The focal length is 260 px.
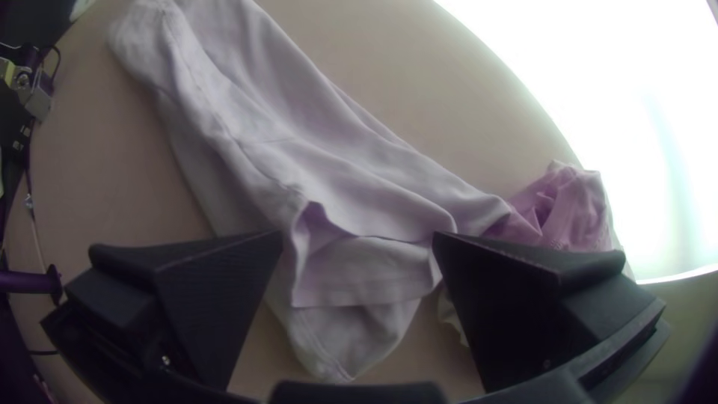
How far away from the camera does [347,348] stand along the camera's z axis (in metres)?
0.167

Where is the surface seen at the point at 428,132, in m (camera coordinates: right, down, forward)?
(0.074, -0.042, 0.266)

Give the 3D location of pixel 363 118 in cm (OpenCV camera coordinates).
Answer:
(0.4, -5.4, 25.8)

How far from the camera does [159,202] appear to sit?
19.7 cm

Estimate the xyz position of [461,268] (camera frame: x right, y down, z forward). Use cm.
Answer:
(3.6, 3.4, 8.2)

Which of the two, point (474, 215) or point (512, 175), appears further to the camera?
point (512, 175)

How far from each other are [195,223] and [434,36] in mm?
369

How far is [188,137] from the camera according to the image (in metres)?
0.204

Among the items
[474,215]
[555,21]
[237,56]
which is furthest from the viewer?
[555,21]

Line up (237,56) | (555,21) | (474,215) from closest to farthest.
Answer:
(474,215), (237,56), (555,21)

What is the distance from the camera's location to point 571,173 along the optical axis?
176 millimetres

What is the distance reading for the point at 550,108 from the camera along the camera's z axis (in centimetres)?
32.5

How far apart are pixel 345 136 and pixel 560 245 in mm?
217

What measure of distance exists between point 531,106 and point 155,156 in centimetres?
49.1

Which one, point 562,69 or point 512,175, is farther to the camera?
point 562,69

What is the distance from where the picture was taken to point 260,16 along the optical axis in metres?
0.271

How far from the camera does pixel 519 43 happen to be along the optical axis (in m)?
0.362

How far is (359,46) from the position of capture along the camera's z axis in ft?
0.939

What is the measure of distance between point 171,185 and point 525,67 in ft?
1.704

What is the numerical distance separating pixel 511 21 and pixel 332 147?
0.463 metres

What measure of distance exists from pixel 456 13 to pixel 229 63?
0.354 m

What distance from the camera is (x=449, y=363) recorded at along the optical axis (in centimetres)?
19.8

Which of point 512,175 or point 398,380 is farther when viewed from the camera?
point 512,175
